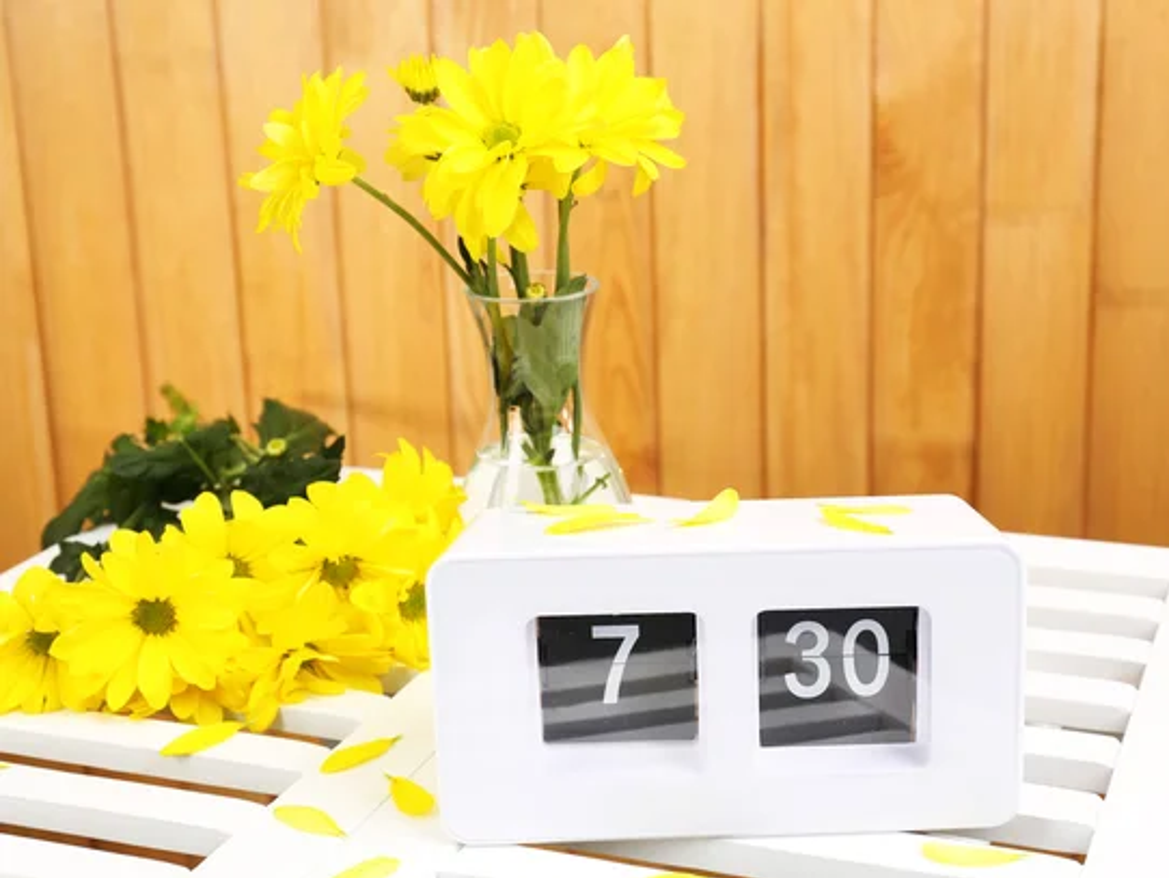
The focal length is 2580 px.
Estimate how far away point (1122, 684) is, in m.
0.92
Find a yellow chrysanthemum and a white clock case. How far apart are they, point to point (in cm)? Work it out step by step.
Yellow chrysanthemum: pixel (492, 136), depth ≈ 84.7 cm
White clock case: pixel (725, 613), depth ≈ 77.7 cm
Offset across the image ≈ 17.0 cm
Depth offset = 84.7 - 77.7 = 7.0 cm
Total distance = √(offset across the image² + depth offset²) = √(17.0² + 7.0²) = 18.4 cm
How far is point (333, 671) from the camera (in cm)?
92.9
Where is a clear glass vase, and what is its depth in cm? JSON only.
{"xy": [540, 402], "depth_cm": 89.6}
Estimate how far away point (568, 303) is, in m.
0.89
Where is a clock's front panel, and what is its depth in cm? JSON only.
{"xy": [727, 697], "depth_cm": 78.5}
